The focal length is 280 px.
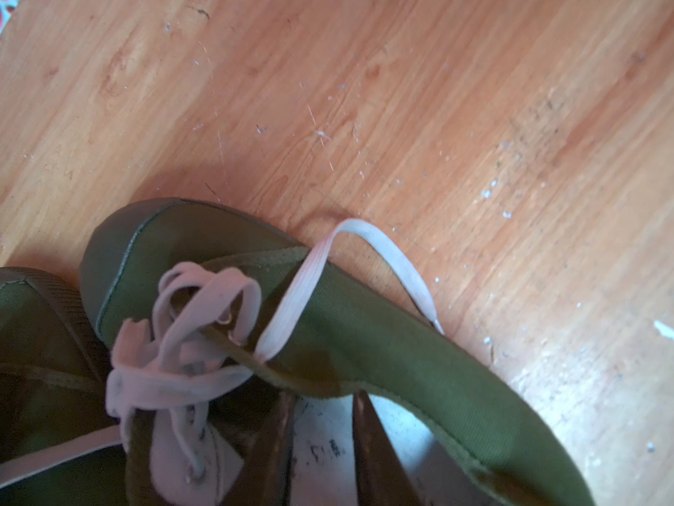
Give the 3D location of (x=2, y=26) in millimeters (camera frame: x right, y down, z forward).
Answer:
(-324, -205, 248)

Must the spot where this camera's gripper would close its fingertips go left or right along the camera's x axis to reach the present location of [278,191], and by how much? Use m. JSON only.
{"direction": "left", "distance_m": 0.032}

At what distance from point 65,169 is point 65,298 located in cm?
10.8

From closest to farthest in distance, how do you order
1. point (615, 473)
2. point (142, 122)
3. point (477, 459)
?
point (477, 459) → point (615, 473) → point (142, 122)

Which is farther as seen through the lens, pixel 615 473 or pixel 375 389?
pixel 615 473

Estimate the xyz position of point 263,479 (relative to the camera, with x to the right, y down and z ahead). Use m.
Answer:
(-0.016, 0.046, 0.062)

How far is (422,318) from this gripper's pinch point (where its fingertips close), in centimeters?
8.2

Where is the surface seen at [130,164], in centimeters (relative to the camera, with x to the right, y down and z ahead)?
(-15.7, -6.3, 20.4)

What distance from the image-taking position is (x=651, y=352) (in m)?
0.139

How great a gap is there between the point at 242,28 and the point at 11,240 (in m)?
0.251

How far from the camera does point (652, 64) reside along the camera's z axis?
148mm

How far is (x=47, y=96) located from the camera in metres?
0.227

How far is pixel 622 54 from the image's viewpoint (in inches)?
5.92

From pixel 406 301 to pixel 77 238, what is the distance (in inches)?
9.75

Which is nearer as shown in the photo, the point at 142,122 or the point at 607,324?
the point at 607,324

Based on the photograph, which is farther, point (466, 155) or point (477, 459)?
point (466, 155)

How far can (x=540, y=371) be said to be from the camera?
0.480 feet

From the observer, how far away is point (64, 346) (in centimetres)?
15.7

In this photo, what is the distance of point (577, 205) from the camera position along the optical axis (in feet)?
0.489

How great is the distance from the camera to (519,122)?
15.7cm

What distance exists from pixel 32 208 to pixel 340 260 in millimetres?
265

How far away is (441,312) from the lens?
0.156 m

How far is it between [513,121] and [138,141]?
9.86 inches

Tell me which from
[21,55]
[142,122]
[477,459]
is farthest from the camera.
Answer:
[21,55]

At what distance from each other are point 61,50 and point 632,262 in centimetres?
42.6

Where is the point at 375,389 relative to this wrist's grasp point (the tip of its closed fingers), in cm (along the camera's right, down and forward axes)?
(2.0, -0.1, 1.0)

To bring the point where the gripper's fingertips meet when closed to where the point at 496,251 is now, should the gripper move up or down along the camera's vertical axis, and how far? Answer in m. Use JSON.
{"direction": "up", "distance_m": 0.049}
